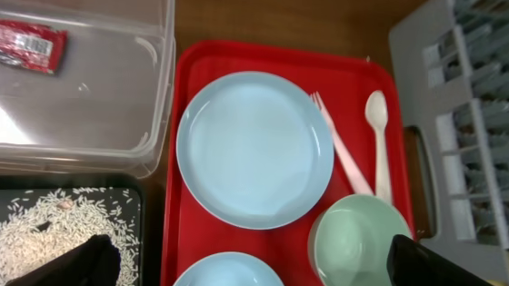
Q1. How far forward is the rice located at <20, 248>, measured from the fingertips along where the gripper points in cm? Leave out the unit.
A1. 13.5

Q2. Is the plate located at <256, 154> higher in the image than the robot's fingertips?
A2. yes

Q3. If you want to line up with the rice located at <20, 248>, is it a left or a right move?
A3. left

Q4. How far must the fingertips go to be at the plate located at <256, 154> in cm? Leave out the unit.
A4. 26.0

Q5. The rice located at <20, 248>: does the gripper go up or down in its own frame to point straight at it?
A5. down

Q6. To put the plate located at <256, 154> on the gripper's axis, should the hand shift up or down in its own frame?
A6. down

